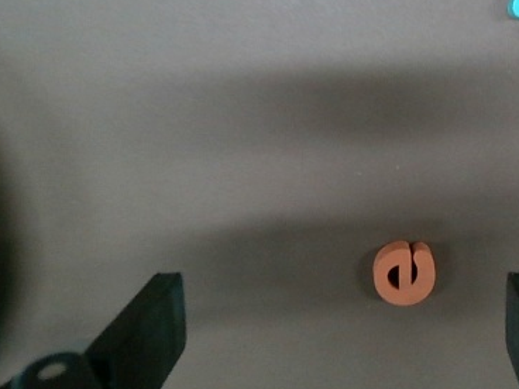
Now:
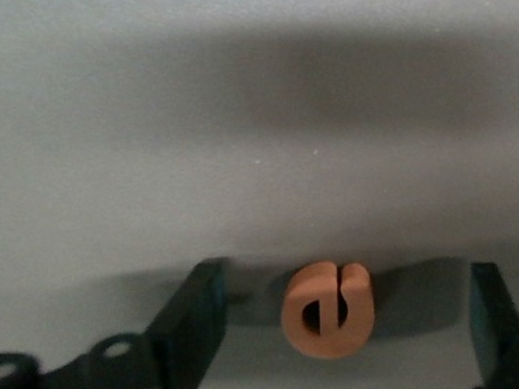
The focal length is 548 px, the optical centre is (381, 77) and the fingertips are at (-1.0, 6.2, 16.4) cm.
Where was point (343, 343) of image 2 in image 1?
[414, 294]
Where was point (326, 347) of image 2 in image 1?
[403, 297]
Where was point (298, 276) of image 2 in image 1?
[384, 249]
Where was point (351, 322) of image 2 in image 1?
[420, 280]
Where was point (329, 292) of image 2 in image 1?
[405, 260]
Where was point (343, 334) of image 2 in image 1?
[414, 288]
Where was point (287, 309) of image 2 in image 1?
[377, 270]
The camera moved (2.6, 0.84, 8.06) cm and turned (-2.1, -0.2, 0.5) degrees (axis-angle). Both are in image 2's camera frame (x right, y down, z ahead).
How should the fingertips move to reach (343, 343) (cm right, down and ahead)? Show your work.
In image 1: (414, 294)
Lens distortion: small
Corrected for the turn = (414, 294) rotated by (2.1, 0.2, -0.5) degrees = (417, 271)
Parallax in x = 417 - 343 = 74 px
Pixels from centre = 417 - 381 = 36 px
Depth = (focal length * move right - pixels from centre * move ahead) / parallax = (548 * 2.6 - 36 * 8.06) / 74 = (1424.8 - 290.16) / 74 = 1134.64 / 74 = 15.3 cm
Right of the camera = (x - centre x) * depth / focal length = (343 - 381) * 15.3 / 548 = -1.1 cm
Down from the camera = (y - centre y) * depth / focal length = (343 - 77) * 15.3 / 548 = 7.4 cm
From the fingertips = (right, down, depth) - fingertips = (-1.1, 7.4, 15.3) - (-1.0, 6.2, 16.4) = (-0.1, 1.2, -1.1) cm
Between the fingers? maybe
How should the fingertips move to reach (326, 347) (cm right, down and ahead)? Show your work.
In image 1: (403, 297)
Lens distortion: small
Corrected for the turn = (403, 297) rotated by (2.1, 0.2, -0.5) degrees = (406, 274)
Parallax in x = 406 - 326 = 80 px
Pixels from centre = 406 - 381 = 25 px
Depth = (focal length * move right - pixels from centre * move ahead) / parallax = (548 * 2.6 - 25 * 8.06) / 80 = (1424.8 - 201.5) / 80 = 1223.3 / 80 = 15.3 cm
Right of the camera = (x - centre x) * depth / focal length = (326 - 381) * 15.3 / 548 = -1.5 cm
Down from the camera = (y - centre y) * depth / focal length = (347 - 77) * 15.3 / 548 = 7.5 cm
From the fingertips = (right, down, depth) - fingertips = (-1.5, 7.5, 15.3) - (-1.0, 6.2, 16.4) = (-0.5, 1.3, -1.1) cm
Between the fingers? maybe
